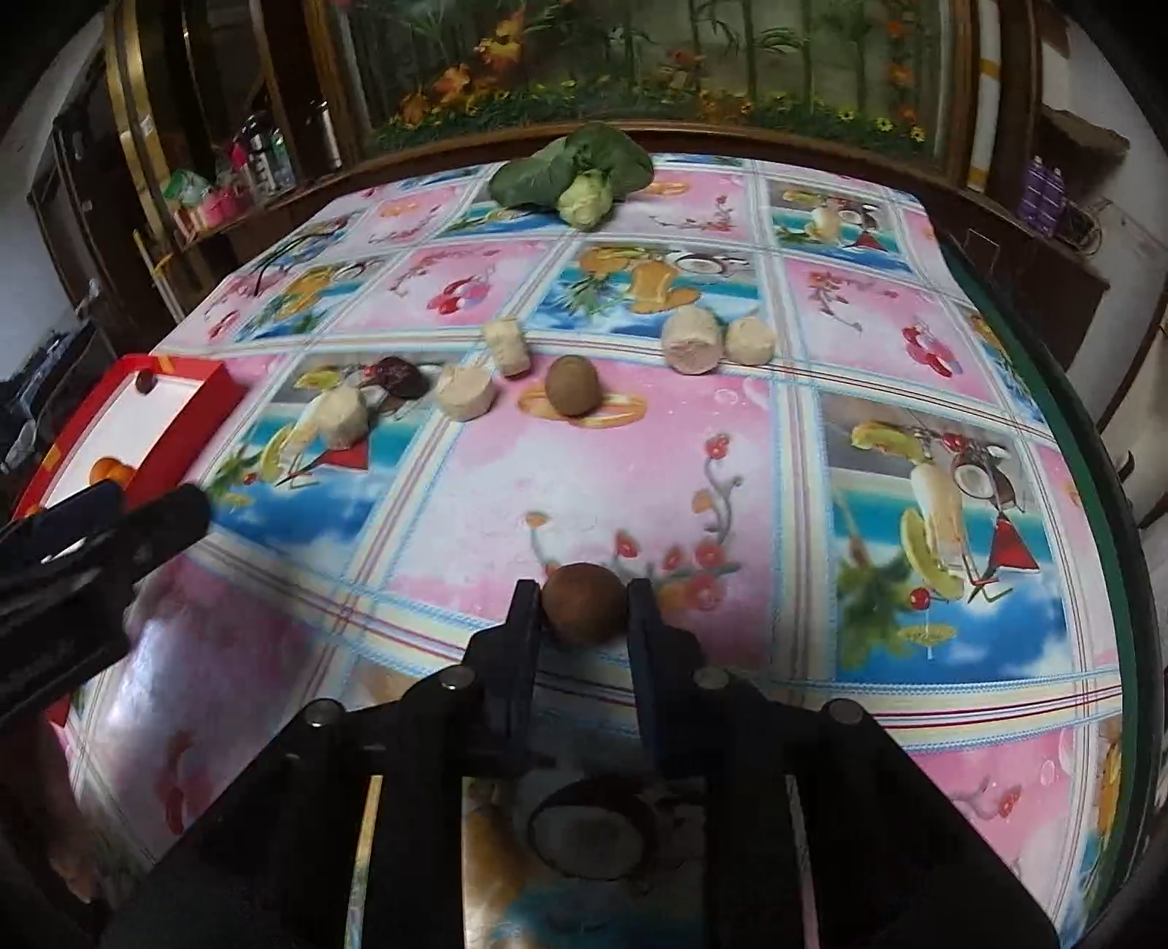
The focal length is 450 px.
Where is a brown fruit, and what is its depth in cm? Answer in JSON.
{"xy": [585, 607], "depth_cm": 10.2}
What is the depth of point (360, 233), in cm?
40.1
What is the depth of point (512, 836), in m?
0.089
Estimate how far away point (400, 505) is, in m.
0.160
